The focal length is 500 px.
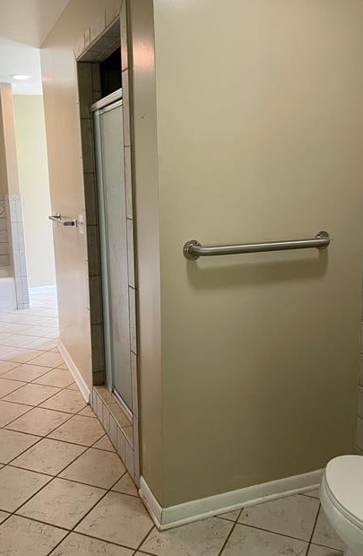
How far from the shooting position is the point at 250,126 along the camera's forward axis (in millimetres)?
1812

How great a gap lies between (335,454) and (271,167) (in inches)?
50.9

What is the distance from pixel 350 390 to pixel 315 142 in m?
1.07

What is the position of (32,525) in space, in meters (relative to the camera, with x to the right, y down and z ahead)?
(-0.59, 0.98, 1.97)

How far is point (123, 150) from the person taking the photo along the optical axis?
2.27 meters

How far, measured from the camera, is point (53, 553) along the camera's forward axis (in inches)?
71.5

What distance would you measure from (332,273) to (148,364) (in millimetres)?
832

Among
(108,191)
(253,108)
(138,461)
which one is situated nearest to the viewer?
(253,108)

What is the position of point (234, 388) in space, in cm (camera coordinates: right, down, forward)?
(21, 43, 197)

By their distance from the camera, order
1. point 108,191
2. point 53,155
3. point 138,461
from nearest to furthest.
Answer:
point 138,461 < point 108,191 < point 53,155

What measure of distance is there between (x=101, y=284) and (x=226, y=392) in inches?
45.6

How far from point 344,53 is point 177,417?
152 centimetres

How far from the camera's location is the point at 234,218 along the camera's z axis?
185 cm

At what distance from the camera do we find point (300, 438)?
84.6 inches

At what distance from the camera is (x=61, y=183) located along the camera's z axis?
3.36 meters

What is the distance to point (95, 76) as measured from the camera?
2.68m

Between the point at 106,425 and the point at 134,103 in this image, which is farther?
the point at 106,425

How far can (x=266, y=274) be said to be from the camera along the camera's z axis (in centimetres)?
194

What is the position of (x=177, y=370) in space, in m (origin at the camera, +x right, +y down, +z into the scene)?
(-0.02, 0.34, 1.85)

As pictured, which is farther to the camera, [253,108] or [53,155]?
[53,155]

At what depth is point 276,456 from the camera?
211cm

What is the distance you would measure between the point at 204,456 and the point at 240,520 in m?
0.29
